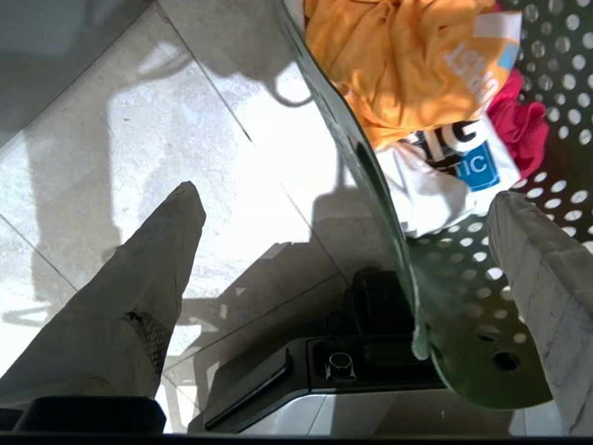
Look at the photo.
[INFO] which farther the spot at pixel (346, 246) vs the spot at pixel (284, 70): spot at pixel (346, 246)
